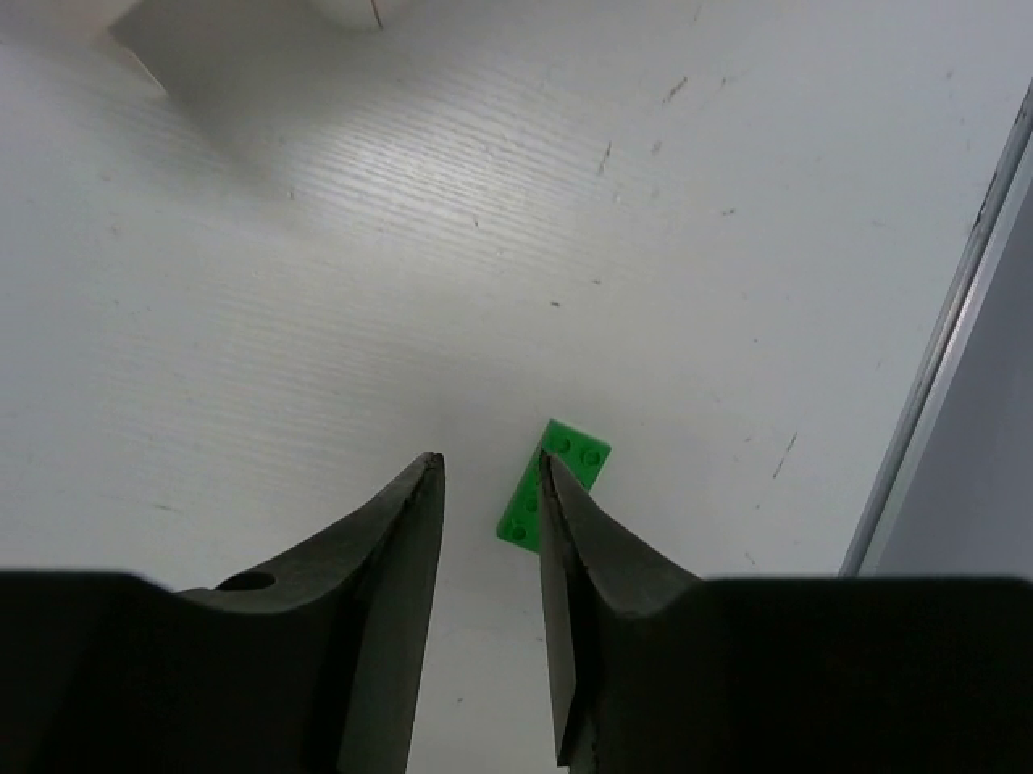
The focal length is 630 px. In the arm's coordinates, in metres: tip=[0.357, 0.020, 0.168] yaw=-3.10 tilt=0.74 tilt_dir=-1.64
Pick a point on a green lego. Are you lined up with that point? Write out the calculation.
Green lego: pixel (583, 452)
Spot straight below the gripper: (474, 380)
Offset right in the image ≈ 0.052 m
Offset up in the image ≈ -0.034 m
Image right, in the arm's axes = (cos(yaw), sin(yaw)) = (cos(-3.10), sin(-3.10)) = (-0.999, -0.042)
Image up, in the arm's axes = (-sin(yaw), cos(yaw)) = (0.042, -0.999)
Move = offset right × image right + offset up × image up = 0.052 × (-0.999, -0.042) + (-0.034) × (0.042, -0.999) = (-0.053, 0.032) m
Target = tip + move = (0.357, 0.020) + (-0.053, 0.032) = (0.304, 0.052) m
Distance to move = √((-0.053)² + 0.032²) = 0.062 m
Lined up (within 0.02 m)? 0.062 ≥ 0.02, so no
